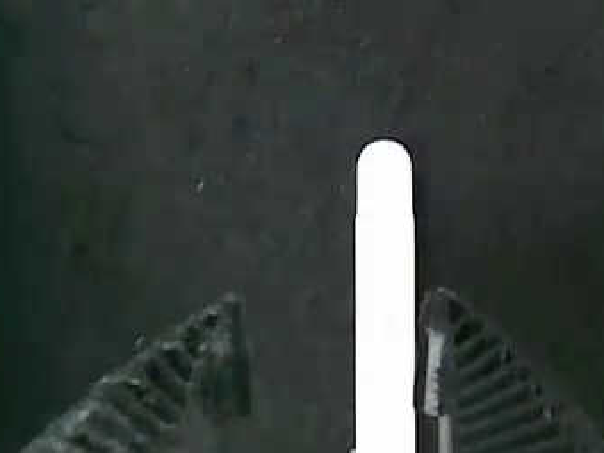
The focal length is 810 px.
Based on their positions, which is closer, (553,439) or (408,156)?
(553,439)

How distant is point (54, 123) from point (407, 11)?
0.264 ft

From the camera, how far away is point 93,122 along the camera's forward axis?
0.176 metres

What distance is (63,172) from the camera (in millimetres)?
176

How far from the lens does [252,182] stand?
17.6 centimetres

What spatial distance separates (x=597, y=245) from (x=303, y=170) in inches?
2.59

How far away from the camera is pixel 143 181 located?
17.6 centimetres

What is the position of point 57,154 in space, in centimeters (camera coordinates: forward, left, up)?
(17.6, 5.3, 1.6)

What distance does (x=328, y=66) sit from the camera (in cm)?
17.6

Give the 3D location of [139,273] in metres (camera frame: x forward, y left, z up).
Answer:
(0.175, 0.035, -0.010)

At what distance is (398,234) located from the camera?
0.169 m

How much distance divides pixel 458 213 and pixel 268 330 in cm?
4.9

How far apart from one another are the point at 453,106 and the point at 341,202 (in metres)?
0.032

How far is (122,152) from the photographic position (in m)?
0.176

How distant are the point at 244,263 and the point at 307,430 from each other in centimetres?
3.8

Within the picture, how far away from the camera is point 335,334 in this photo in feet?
0.573

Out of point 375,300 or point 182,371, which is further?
point 375,300

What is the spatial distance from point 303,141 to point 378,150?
16 millimetres

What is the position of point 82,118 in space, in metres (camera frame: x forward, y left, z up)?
(0.176, 0.048, 0.023)

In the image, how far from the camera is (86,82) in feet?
0.577
